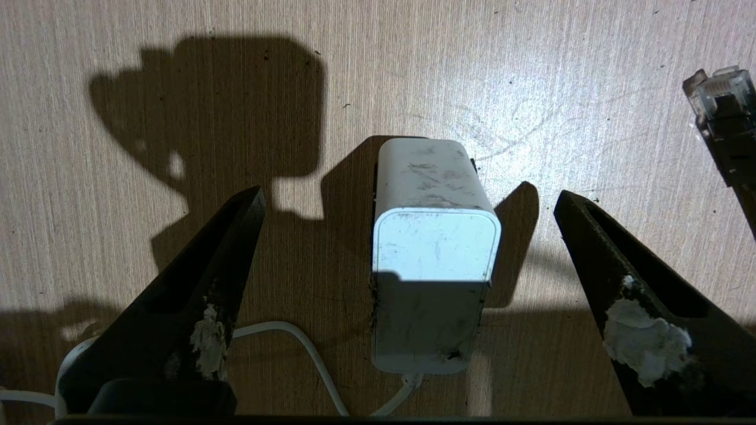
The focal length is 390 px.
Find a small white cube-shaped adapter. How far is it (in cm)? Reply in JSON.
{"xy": [437, 228], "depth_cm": 8.2}
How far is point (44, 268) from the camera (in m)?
0.143
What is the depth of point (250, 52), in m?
0.124
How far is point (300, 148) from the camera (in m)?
0.132
